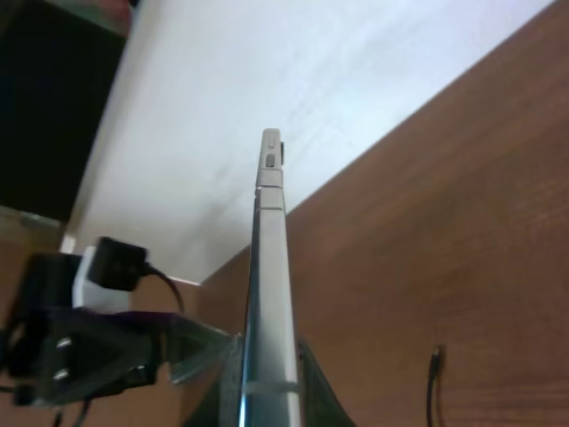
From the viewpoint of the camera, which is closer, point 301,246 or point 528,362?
point 528,362

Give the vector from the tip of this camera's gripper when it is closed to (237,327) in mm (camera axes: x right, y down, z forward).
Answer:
(-99, 213, 737)

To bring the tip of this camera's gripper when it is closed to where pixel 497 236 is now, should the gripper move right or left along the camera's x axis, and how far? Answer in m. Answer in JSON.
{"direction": "right", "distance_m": 0.220}

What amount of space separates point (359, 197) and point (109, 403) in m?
0.759

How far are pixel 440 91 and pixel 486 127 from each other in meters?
0.110

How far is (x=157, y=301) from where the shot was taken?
41.98 inches

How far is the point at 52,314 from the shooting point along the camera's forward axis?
27.1 cm

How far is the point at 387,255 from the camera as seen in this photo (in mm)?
522

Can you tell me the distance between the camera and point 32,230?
0.976 meters

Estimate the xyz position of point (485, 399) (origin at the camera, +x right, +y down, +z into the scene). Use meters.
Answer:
(0.184, 0.170, 0.354)

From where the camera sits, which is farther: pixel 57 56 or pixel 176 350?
pixel 57 56

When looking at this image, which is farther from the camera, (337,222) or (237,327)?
(237,327)

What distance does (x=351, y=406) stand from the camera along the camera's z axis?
48.8 cm

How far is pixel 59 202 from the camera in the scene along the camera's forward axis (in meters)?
1.007

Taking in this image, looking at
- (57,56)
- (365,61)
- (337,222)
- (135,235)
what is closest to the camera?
(365,61)

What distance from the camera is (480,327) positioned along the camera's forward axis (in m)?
0.380

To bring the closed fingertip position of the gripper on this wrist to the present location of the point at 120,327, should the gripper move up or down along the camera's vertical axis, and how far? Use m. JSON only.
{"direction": "down", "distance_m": 0.046}

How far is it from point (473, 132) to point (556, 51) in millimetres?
111

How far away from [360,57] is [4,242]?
3.128ft

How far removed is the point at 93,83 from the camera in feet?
3.929

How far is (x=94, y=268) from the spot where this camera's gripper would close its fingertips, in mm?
289

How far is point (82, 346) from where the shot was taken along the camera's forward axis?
10.46 inches

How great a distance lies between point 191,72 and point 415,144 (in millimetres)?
327

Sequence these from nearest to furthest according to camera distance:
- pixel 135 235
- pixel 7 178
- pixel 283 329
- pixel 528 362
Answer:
pixel 283 329 < pixel 528 362 < pixel 135 235 < pixel 7 178

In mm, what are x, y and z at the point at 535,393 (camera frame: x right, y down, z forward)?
(209, 150, 323)

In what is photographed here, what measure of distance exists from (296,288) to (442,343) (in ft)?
1.026

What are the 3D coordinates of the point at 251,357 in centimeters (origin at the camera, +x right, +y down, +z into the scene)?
(-0.6, 2.8, 7.6)
